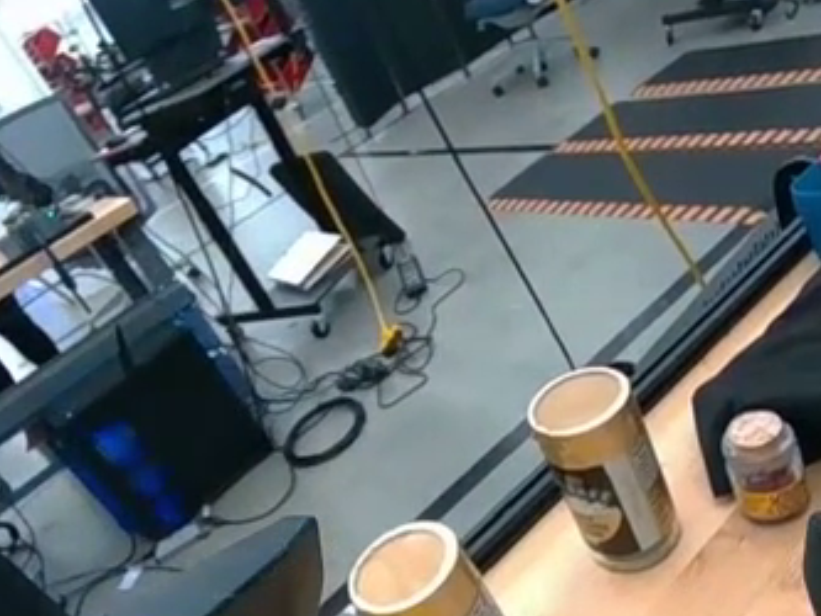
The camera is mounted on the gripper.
[INFO] true width of the small jar at pixel (763,457) (cm): 4
[INFO] the small jar at pixel (763,457) tip-to-tip length (cm): 7
